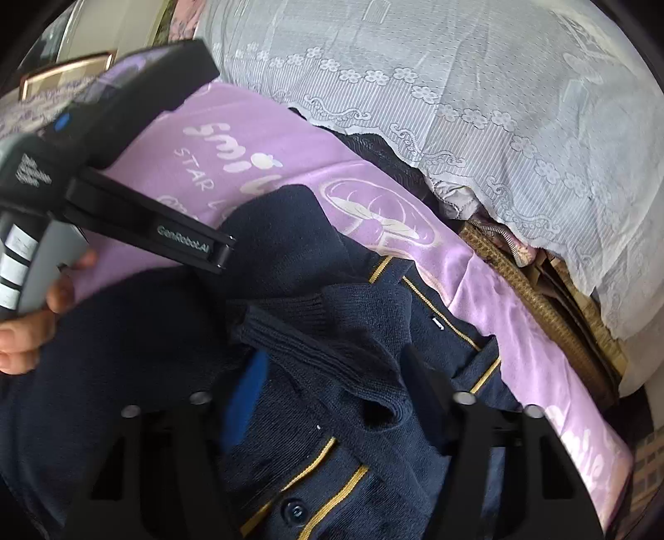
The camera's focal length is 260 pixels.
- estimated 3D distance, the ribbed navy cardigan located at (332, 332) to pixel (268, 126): 389 millimetres
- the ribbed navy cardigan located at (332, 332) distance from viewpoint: 131 millimetres
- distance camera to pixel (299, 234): 185 millimetres
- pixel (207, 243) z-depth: 113 millimetres
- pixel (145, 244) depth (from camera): 83 millimetres
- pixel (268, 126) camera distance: 365 millimetres
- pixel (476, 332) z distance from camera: 239 millimetres
